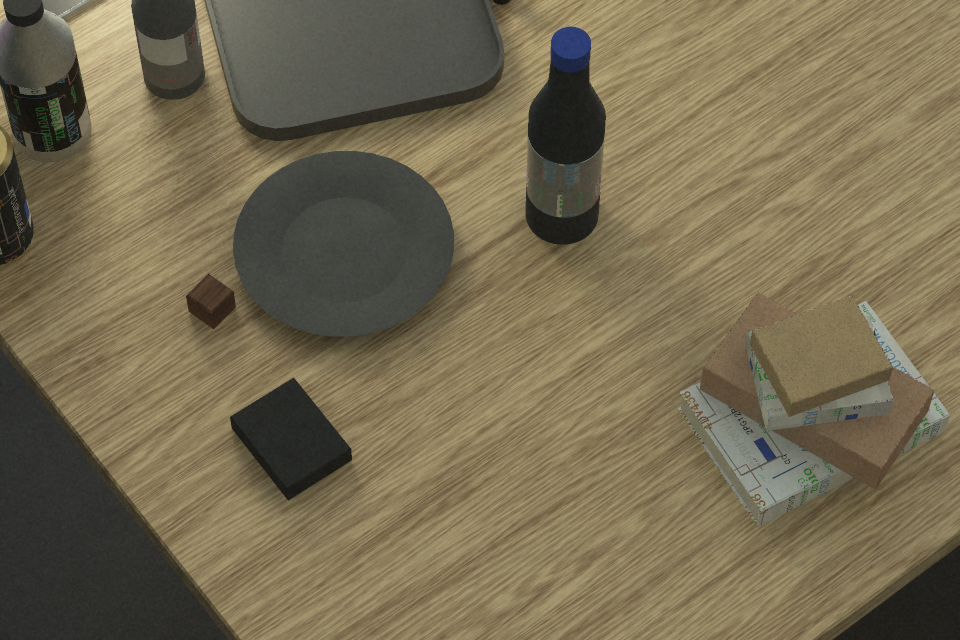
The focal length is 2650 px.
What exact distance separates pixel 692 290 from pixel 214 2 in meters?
0.493

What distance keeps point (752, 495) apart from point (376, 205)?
0.403 metres

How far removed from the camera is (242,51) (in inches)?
88.63

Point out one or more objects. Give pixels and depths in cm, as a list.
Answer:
- plate (343, 243): 215.0 cm
- bottle (42, 83): 210.4 cm

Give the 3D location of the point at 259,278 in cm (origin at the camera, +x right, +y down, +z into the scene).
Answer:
(-17.7, -3.3, 212.2)

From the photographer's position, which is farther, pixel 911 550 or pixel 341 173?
pixel 341 173

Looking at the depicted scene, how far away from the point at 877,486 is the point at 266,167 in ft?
1.875

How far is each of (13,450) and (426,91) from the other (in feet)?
3.408

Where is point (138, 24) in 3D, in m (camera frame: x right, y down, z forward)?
(-0.278, -0.240, 2.154)

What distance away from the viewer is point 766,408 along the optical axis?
1980 millimetres

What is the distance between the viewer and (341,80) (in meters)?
2.236

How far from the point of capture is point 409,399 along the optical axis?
2.080m

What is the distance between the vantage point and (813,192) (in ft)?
7.158

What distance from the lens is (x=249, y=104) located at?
2223mm

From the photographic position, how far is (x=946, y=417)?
204.4 cm

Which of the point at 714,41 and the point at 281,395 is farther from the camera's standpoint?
the point at 714,41

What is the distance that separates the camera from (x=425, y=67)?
7.359 feet
